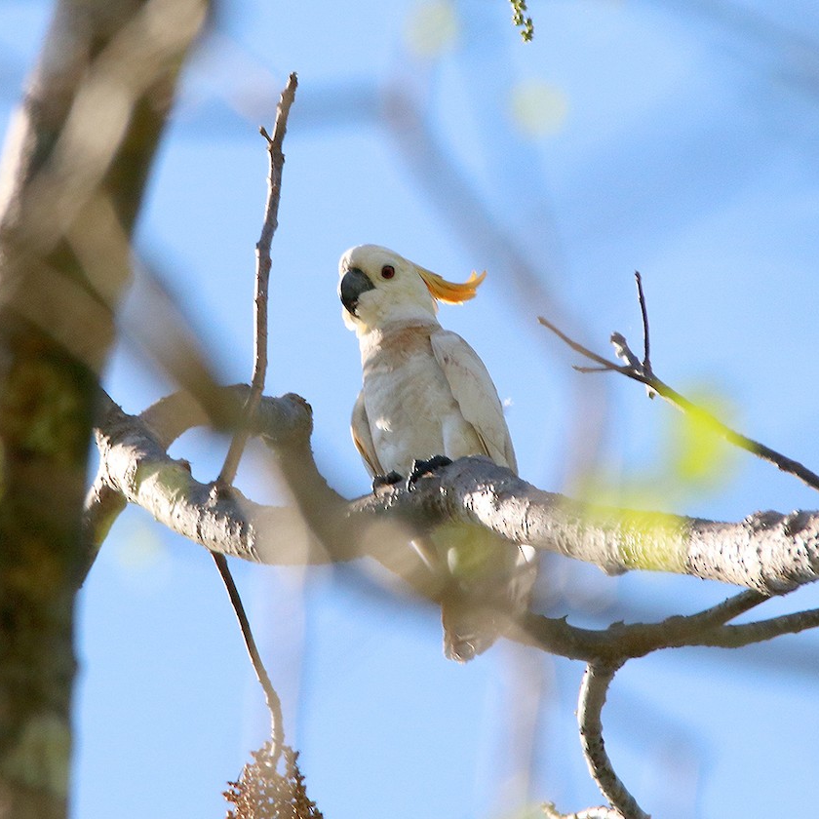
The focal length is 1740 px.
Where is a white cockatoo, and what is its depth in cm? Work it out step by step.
Position in the image: (433, 423)
Edge pixels: (376, 245), (492, 642)
Size in the image = sqrt((492 - 376)^2 + (642 - 245)^2) = 414 px
True size: about 32.0 cm
Depth = focal length * true size / size in the image = 1740 * 32.0 / 414 = 134.5 cm
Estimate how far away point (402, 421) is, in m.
1.349
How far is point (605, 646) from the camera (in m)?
0.921
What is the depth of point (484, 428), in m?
1.334
